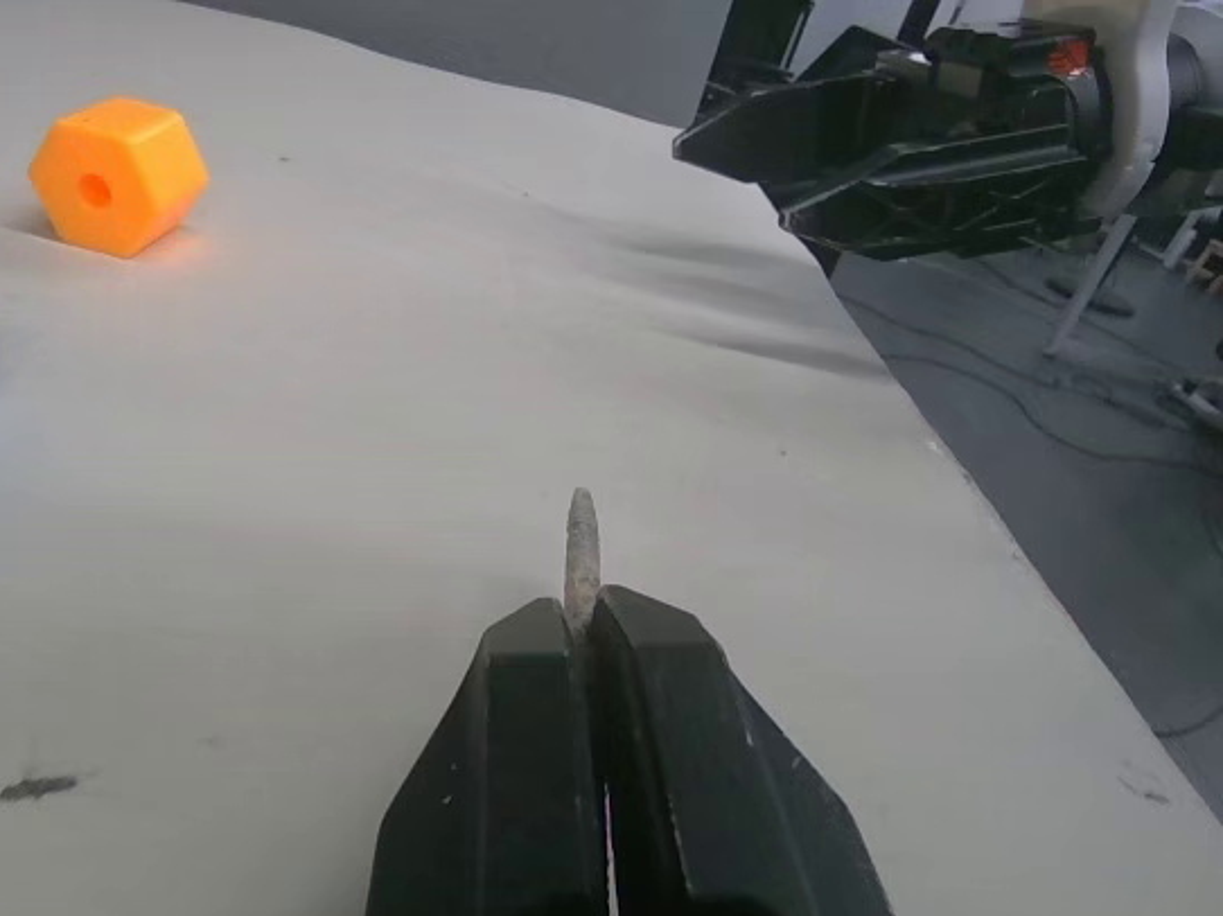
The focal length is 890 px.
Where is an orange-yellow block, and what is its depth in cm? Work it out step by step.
Location: (118, 170)
Edge pixels: (46, 211), (194, 138)
Span in the image = sqrt((194 - 46)**2 + (211 - 138)**2) = 165 px
Actual span ~ 3.9 cm
Distance from the camera = focal length * actual span / span in the image = 890 * 3.9 / 165 = 21.0 cm
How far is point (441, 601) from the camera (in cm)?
13.6
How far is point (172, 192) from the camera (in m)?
0.212
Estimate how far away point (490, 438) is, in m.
0.180
